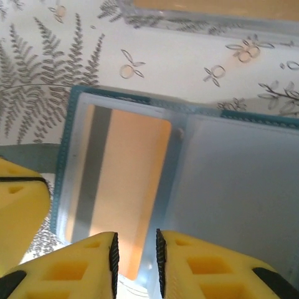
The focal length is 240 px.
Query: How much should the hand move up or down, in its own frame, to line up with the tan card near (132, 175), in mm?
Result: I'd say 7 millimeters up.
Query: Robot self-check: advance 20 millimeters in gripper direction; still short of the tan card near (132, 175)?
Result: yes
